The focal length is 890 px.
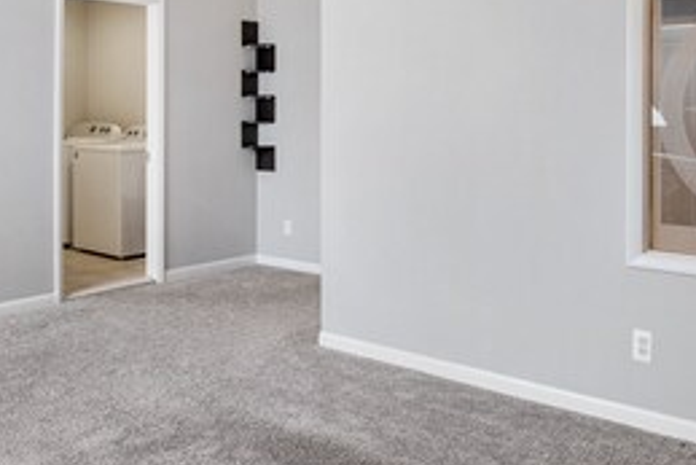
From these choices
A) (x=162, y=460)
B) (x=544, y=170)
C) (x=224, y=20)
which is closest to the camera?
(x=162, y=460)

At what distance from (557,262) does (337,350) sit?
1.25 meters

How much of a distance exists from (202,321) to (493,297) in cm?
179

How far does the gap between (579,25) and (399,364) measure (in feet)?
5.66

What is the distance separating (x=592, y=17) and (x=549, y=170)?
632 mm

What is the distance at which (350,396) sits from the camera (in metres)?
3.89

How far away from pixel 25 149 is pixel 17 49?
576mm

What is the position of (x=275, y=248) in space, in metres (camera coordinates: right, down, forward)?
(-0.55, 0.10, 6.61)

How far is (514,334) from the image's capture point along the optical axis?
3934 mm

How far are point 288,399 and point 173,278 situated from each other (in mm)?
2423

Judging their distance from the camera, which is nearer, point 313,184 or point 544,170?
point 544,170

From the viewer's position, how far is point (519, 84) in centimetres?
378

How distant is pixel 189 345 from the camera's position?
456 cm

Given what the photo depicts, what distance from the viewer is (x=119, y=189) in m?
6.60

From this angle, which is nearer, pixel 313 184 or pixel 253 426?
pixel 253 426

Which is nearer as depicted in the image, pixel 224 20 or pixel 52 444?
pixel 52 444

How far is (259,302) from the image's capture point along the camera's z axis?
5512 mm

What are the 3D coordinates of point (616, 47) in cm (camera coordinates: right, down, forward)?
(102, -73, 353)

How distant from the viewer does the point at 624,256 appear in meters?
3.61

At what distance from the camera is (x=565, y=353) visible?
3.81 metres

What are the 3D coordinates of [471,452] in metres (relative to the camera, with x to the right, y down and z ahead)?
(0.42, 0.76, 3.34)

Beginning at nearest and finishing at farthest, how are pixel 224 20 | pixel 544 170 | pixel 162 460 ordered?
1. pixel 162 460
2. pixel 544 170
3. pixel 224 20

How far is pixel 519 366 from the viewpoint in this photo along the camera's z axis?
12.9 ft
